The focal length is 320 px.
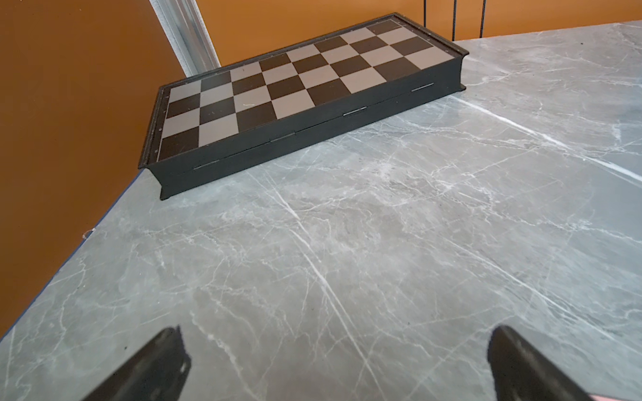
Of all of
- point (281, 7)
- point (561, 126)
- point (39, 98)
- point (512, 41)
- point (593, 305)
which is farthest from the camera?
point (281, 7)

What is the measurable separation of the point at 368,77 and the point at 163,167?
0.20m

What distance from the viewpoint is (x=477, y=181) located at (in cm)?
23.3

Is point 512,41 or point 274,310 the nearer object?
point 274,310

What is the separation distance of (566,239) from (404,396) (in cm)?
13.0

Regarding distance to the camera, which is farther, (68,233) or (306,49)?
(306,49)

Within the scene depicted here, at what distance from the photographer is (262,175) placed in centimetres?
29.3

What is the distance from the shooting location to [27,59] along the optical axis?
286mm

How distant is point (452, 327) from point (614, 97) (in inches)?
10.04

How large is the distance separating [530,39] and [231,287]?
41.4 centimetres

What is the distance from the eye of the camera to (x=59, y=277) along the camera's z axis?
26.6 centimetres

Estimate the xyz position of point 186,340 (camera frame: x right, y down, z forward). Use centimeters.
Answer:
(-7.9, 7.7, 20.6)

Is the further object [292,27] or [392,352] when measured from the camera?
[292,27]

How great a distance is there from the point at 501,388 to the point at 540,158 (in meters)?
0.19

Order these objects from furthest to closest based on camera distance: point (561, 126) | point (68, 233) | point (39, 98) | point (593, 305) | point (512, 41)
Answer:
point (512, 41), point (68, 233), point (39, 98), point (561, 126), point (593, 305)

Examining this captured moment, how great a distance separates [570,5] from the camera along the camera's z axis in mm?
353

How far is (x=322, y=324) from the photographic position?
0.630 ft

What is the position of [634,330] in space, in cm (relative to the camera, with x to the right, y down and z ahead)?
(15.2, 5.8, 15.4)

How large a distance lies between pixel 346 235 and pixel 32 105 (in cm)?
30.0

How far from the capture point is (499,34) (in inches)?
15.47

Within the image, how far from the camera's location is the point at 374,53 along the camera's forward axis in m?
0.33

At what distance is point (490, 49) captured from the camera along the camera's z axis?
1.171 feet

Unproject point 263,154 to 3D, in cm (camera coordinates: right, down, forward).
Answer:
(-5.2, -4.1, 29.6)
